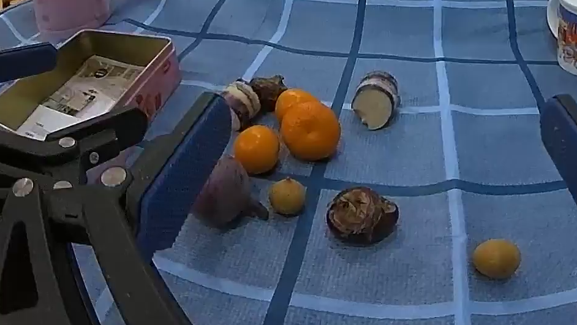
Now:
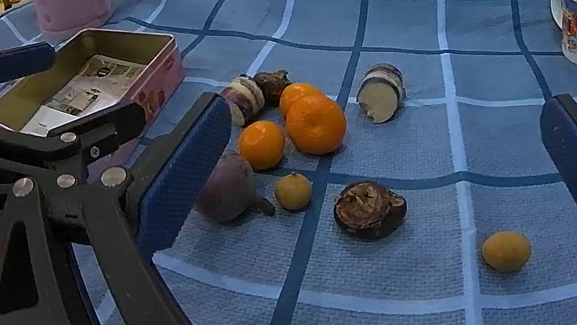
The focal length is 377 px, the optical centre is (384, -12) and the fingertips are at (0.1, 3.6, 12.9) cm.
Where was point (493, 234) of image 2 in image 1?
[484, 242]
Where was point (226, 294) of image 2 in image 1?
[220, 296]
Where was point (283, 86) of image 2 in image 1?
[279, 91]
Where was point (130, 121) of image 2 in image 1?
[131, 128]
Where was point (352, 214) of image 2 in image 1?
[345, 220]
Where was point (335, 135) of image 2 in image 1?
[330, 141]
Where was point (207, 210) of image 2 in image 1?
[203, 213]
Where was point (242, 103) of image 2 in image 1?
[238, 108]
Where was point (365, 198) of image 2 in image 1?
[358, 205]
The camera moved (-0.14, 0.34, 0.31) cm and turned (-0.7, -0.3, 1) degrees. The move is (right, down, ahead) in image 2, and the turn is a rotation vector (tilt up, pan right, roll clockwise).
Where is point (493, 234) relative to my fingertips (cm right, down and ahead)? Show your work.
Match in image 1: (484, 242)
Lens distortion: too large to triangulate
Estimated depth ≈ 18.9 cm
Right of the camera ≈ 6.7 cm
Down from the camera ≈ 15.1 cm
Offset = (right, down, depth) - fingertips = (6.7, 15.1, 18.9) - (0.1, 3.6, 12.9) = (6.6, 11.5, 6.0) cm
Between the fingers? no
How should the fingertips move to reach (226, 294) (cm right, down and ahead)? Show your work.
Match in image 1: (220, 296)
Lens distortion: too large to triangulate
Estimated depth ≈ 15.2 cm
Right of the camera ≈ -9.4 cm
Down from the camera ≈ 18.0 cm
Offset = (right, down, depth) - fingertips = (-9.4, 18.0, 15.2) - (0.1, 3.6, 12.9) = (-9.5, 14.4, 2.3) cm
Between the fingers? no
